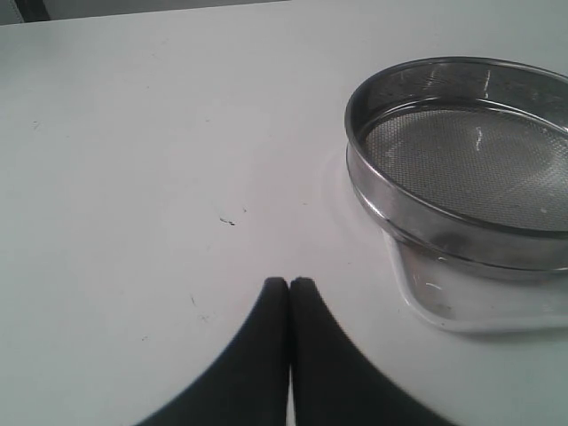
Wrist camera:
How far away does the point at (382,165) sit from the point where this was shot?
34.0 cm

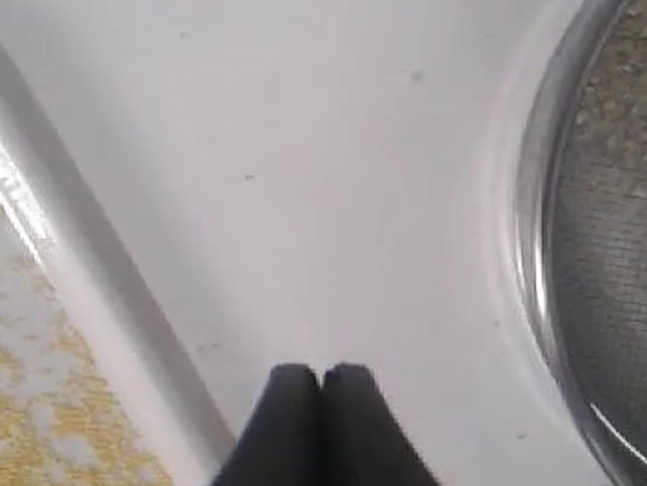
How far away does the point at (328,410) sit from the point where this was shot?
10.2 cm

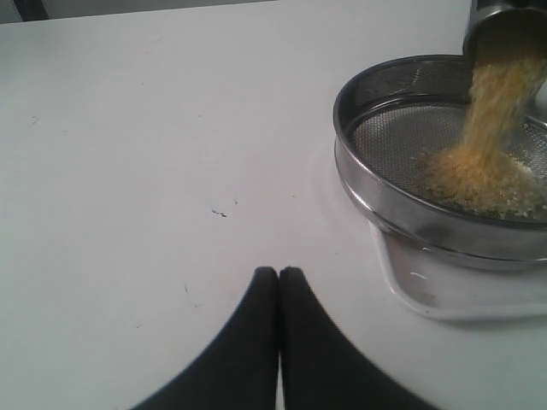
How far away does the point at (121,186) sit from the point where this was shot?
35.5 cm

